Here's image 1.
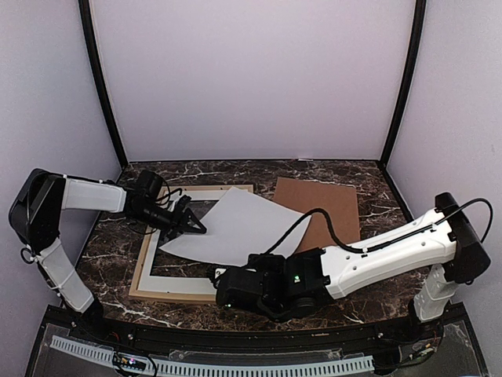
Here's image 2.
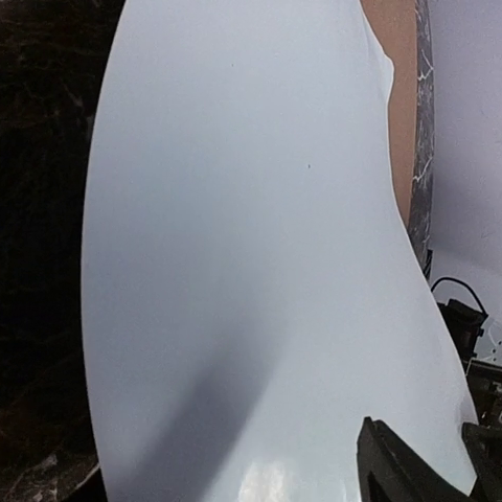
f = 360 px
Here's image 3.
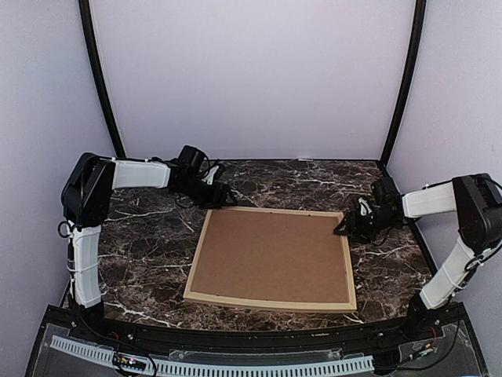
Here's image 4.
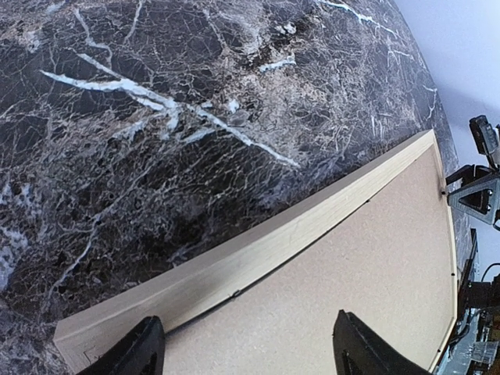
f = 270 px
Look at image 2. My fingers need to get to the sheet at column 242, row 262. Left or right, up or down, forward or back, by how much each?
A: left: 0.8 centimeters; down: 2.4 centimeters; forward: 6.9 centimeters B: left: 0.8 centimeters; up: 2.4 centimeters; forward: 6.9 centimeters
B
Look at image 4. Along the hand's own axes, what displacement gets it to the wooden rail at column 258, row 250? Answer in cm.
Right: 0.5 centimeters; up: 0.7 centimeters; forward: 4.3 centimeters.
